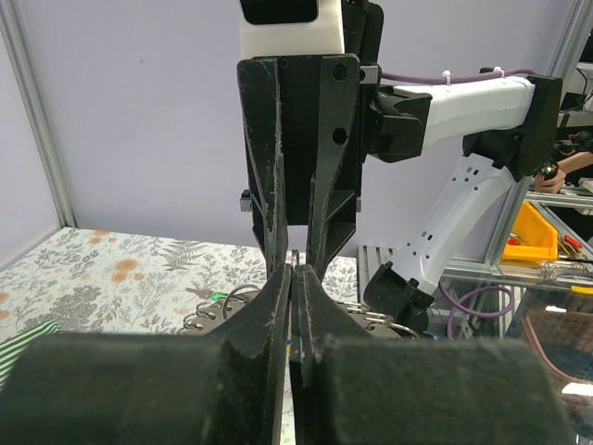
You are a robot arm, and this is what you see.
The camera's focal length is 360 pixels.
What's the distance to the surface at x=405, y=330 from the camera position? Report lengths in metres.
Roughly 0.487 m

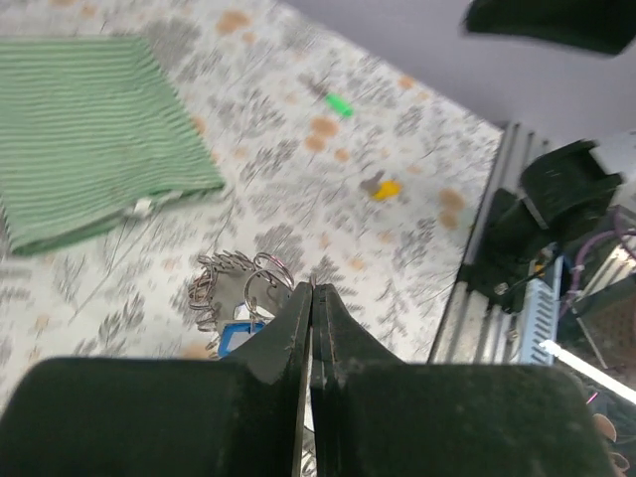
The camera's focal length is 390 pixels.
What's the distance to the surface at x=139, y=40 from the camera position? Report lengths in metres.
Roughly 0.491 m

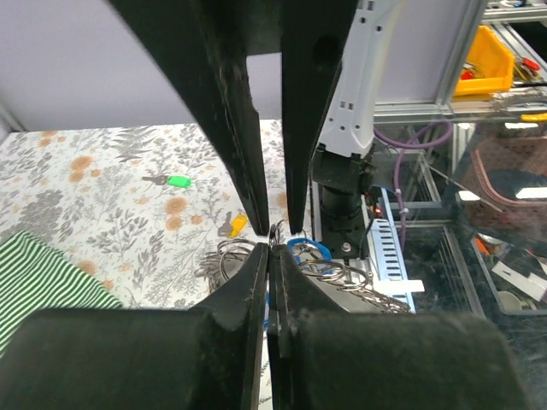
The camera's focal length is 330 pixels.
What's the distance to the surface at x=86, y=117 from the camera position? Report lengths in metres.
Roughly 0.804 m

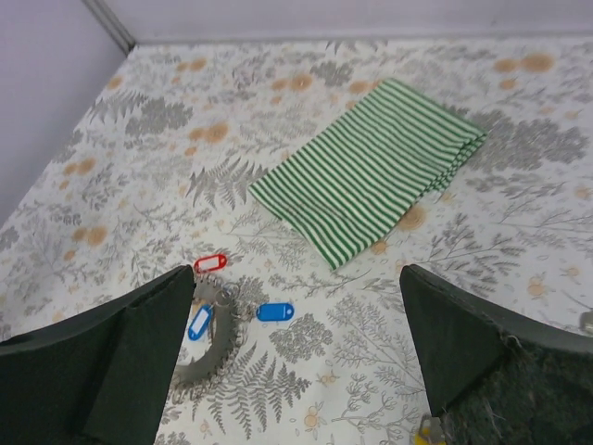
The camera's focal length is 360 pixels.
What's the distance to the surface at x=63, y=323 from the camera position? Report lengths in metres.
Roughly 0.086 m

